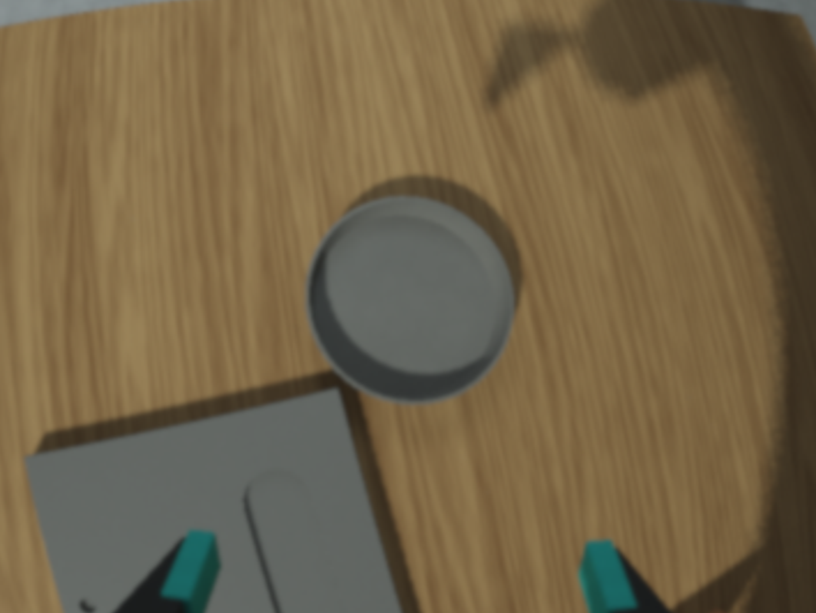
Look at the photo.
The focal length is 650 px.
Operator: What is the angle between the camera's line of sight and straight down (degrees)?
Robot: 18
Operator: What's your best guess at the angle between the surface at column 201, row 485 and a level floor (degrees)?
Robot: 0
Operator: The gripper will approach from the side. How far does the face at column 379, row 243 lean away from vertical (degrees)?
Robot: 90
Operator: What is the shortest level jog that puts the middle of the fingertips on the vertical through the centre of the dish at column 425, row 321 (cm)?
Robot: 12
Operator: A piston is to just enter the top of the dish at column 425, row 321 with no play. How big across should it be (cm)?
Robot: 12
